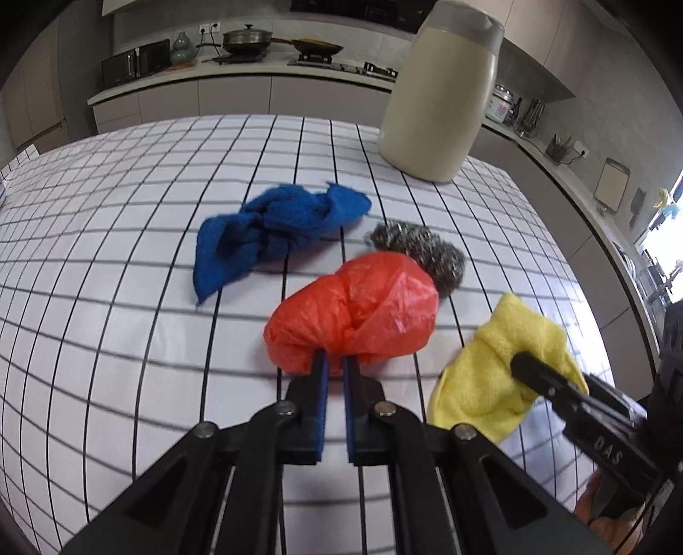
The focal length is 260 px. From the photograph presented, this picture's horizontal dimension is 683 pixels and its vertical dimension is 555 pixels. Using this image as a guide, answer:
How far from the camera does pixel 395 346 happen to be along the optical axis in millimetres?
120

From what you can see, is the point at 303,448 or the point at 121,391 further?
the point at 121,391

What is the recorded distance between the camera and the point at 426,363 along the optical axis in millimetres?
168

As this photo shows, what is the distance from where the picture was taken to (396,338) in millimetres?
119

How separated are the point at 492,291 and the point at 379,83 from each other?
57.14 inches

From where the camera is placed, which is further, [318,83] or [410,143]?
[318,83]

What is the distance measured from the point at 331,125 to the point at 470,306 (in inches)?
13.68

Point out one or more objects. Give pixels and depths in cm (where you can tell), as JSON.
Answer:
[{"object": "grey lid", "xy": [466, 23]}, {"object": "steel wool scrubber", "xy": [420, 249], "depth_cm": 17.9}, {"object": "crumpled red plastic bag", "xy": [358, 311], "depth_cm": 11.6}, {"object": "blue cloth", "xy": [272, 235], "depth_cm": 17.2}]

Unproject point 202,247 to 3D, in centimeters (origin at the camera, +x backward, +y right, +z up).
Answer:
(-14.5, -8.0, 2.7)

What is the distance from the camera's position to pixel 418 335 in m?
0.125

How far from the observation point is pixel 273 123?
1.118ft

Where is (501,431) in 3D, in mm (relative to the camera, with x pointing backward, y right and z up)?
(-129, 114, -95)

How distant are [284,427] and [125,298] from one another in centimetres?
16.6

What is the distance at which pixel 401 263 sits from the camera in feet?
0.429

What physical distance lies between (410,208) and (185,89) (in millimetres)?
1577

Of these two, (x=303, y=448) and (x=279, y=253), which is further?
(x=279, y=253)

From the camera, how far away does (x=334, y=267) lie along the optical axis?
199 millimetres

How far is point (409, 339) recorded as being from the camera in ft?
0.404
